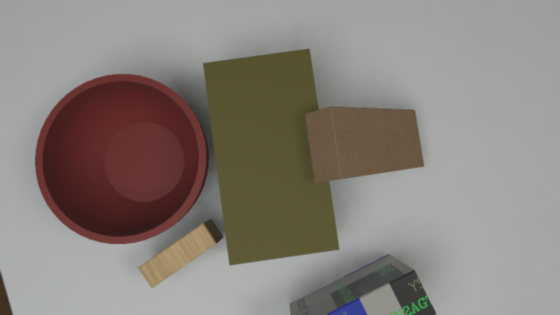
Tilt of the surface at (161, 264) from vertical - 90°
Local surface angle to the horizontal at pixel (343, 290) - 90°
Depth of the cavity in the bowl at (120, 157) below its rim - 4.5 centimetres
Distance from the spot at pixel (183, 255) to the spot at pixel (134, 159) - 8.2 centimetres
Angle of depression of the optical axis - 86°
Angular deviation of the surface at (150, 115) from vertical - 46°
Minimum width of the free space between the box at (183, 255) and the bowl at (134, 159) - 1.0 centimetres
